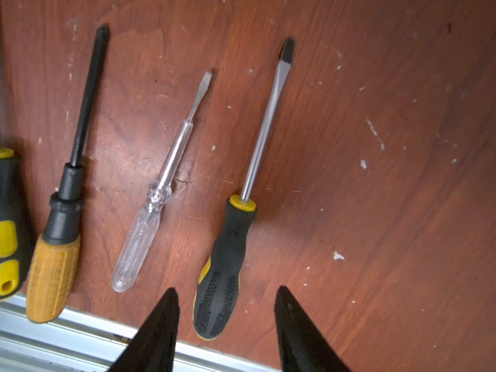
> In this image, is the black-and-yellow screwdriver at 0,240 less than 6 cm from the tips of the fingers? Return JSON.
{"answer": false}
